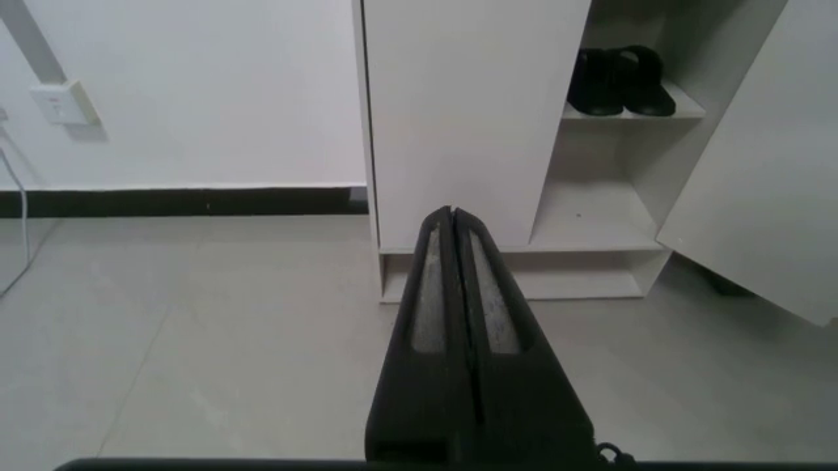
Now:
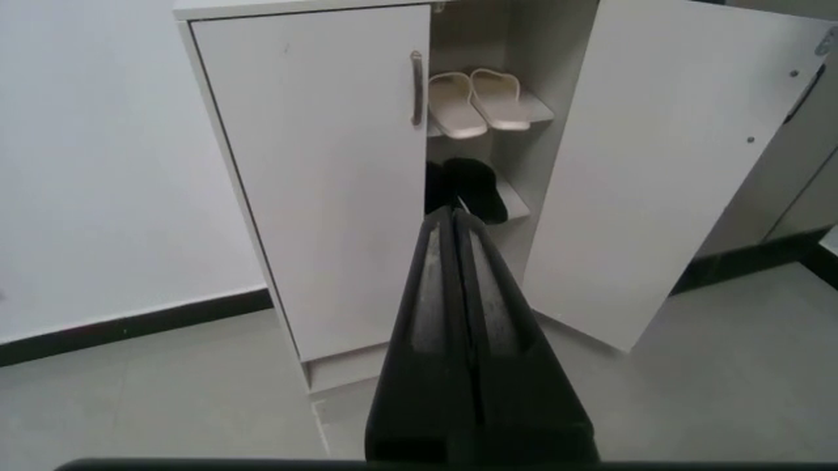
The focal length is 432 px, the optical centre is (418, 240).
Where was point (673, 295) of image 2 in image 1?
out of view
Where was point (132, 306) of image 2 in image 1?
[219, 179]
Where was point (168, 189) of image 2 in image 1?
[276, 33]
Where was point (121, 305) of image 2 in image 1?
[208, 174]
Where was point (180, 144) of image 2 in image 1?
out of view
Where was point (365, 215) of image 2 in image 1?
[507, 30]
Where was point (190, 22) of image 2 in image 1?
out of view
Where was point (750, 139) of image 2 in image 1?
out of view
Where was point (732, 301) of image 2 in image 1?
out of view
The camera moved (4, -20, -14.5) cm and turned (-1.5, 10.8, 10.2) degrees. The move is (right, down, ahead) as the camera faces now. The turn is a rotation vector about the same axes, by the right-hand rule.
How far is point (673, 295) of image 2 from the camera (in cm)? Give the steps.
In image 1: out of view, so can't triangulate
Depth ≈ 109.4 cm
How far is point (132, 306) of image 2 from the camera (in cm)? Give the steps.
In image 1: (219, 179)
Lens distortion: small
Without the rotation = (219, 179) rotated by (1.5, -10.8, -10.2) degrees = (99, 208)
Parallax in y = 208 − 306 = -98 px
Pixels from centre = 208 − 240 = -32 px
Depth = (focal length × move down − pixels from centre × move ahead) ÷ parallax = (432 × (-20) − (-32) × (-14.5)) ÷ (-98) = (-8640 − 464) ÷ (-98) = -9104 ÷ (-98) = 92.9 cm
